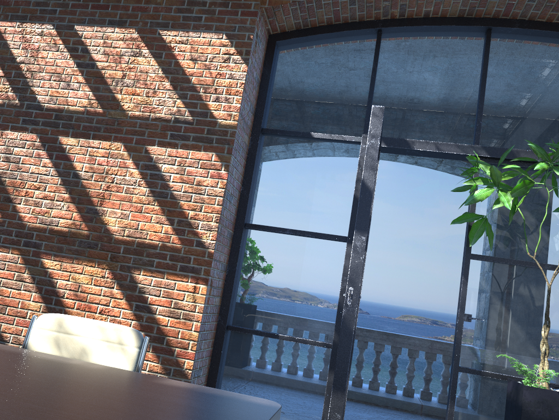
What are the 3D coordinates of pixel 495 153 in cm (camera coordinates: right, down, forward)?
(164, -57, 367)

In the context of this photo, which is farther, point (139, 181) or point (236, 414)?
point (139, 181)

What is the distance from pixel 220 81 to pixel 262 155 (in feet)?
2.28

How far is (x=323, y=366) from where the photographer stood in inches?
146

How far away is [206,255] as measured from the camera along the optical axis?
3.52 metres

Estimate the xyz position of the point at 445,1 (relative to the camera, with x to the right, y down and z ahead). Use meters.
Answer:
(1.29, -1.76, 3.74)

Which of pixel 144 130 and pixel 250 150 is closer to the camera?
pixel 144 130

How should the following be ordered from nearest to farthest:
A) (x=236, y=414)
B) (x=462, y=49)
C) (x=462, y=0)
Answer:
(x=236, y=414)
(x=462, y=0)
(x=462, y=49)

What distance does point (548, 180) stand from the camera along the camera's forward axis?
3.65m

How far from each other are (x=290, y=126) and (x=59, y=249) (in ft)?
6.87

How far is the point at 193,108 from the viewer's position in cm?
374

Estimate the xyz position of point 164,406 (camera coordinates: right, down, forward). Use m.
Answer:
(-0.31, 0.47, 1.29)

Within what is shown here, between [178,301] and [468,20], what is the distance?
10.4 feet

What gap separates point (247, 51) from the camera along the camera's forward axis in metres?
3.74

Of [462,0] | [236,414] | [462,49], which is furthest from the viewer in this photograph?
[462,49]

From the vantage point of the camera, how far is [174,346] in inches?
136

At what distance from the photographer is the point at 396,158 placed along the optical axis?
24.8 feet

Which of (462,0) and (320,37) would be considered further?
(320,37)

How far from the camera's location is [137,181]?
372cm

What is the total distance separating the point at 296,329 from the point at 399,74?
2.24 meters

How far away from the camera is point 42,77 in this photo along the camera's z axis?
4.04 metres

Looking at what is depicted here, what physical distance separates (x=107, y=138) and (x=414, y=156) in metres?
4.86

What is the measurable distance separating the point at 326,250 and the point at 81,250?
190 centimetres
